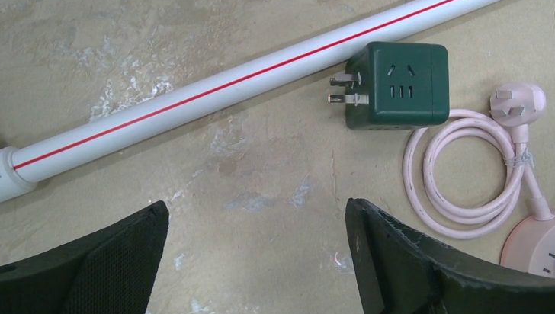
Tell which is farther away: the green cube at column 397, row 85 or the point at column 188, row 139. point at column 188, row 139
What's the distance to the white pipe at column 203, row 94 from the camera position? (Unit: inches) 9.0
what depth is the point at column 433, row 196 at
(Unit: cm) 27.1
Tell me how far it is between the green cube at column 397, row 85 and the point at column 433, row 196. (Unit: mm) 109
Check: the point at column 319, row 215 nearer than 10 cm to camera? no
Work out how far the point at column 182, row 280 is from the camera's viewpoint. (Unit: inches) 10.0
